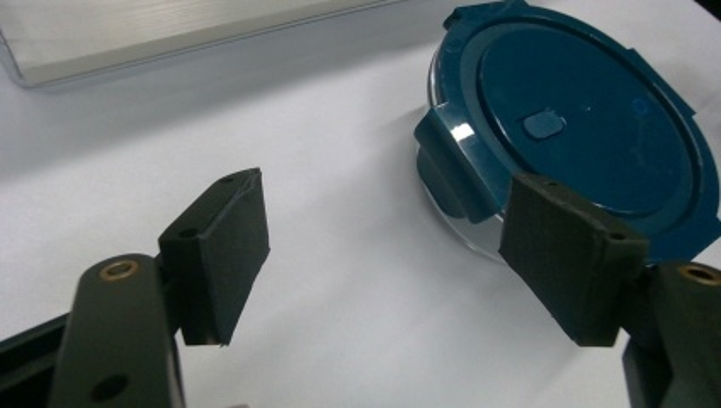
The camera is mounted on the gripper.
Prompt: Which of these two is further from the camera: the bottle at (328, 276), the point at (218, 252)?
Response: not in view

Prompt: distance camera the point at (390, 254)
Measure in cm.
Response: 18.9cm

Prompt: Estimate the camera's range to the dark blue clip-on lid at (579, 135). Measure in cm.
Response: 16.2cm

